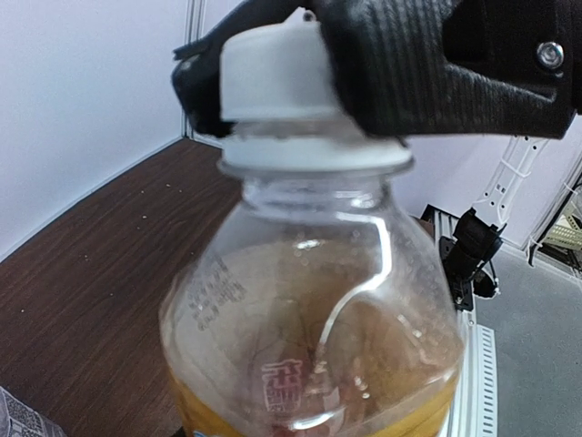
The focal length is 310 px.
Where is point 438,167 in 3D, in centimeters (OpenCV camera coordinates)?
(33.7, -14.6, 67.7)

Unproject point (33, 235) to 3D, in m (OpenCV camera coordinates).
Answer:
(-0.500, 0.014, 0.426)

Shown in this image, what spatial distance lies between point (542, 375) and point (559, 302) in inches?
10.30

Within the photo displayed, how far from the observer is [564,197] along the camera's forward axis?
1.782 feet

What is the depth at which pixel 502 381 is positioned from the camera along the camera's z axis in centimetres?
37.3

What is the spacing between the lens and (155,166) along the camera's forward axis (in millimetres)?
665

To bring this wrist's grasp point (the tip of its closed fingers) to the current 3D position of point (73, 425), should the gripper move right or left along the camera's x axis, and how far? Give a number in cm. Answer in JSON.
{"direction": "left", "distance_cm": 25.9}

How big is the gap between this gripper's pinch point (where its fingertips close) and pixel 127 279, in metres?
0.413

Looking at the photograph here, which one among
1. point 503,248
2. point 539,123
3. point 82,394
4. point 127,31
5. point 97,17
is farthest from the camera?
point 503,248

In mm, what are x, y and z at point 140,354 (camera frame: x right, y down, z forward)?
(-201, 161, 331)

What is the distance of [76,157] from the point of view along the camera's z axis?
503 mm

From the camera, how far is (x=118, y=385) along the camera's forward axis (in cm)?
29.1

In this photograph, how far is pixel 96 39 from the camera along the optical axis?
1.408 ft

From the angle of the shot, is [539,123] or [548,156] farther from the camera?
[548,156]

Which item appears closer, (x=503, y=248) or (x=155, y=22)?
(x=155, y=22)

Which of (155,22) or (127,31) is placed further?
(155,22)

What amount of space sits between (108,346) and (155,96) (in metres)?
0.598

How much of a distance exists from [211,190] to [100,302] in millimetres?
334

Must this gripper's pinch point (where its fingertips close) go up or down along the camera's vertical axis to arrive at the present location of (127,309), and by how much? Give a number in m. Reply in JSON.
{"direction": "down", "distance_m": 0.062}

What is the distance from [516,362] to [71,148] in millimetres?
922

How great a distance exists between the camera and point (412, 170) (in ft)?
2.283

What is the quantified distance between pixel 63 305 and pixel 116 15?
55.2 cm

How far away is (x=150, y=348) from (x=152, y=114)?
0.582 metres

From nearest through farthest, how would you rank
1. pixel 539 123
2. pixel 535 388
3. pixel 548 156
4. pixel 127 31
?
pixel 539 123, pixel 535 388, pixel 127 31, pixel 548 156

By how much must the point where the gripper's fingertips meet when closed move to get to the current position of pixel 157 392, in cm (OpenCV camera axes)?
(-16.7, 14.1, 20.6)

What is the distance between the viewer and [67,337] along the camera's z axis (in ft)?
1.028

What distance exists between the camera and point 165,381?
31.3 cm
